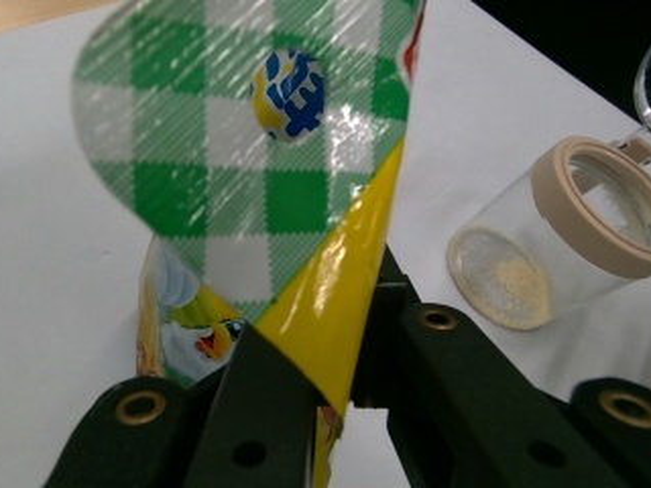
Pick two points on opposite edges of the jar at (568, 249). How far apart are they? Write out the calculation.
Actual size ≈ 7.4 cm
Edges: (529, 171), (592, 298)
Size in the image = sqrt((592 - 529)^2 + (298 - 171)^2) = 142 px
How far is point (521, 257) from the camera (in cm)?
24.0
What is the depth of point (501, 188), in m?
0.347
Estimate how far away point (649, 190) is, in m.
0.237
